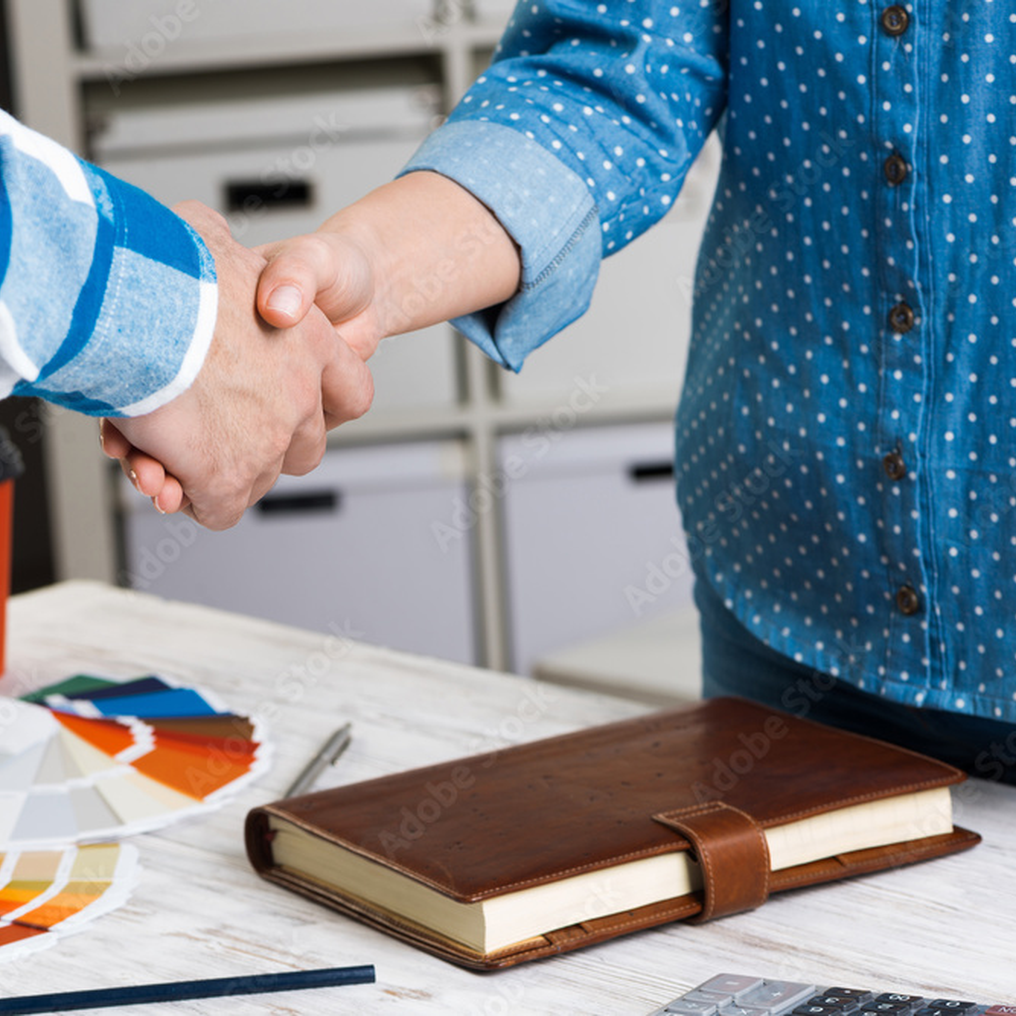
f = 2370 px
Is the shelf located at (281, 51) or is the brown leather notebook the farther one from the camera?
the shelf
Check the length of the brown leather notebook. Don't use digits.
twenty-eight centimetres
